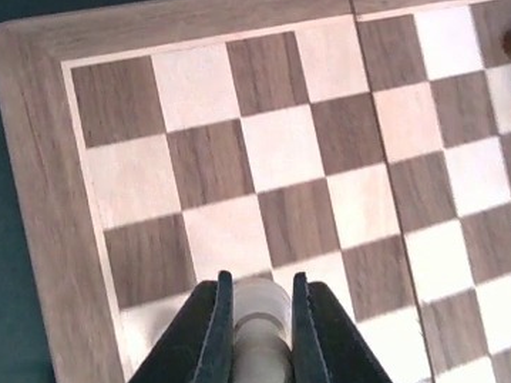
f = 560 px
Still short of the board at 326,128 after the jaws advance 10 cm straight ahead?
yes
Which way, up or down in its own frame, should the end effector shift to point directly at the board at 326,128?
down
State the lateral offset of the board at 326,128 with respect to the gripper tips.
right 0.024 m
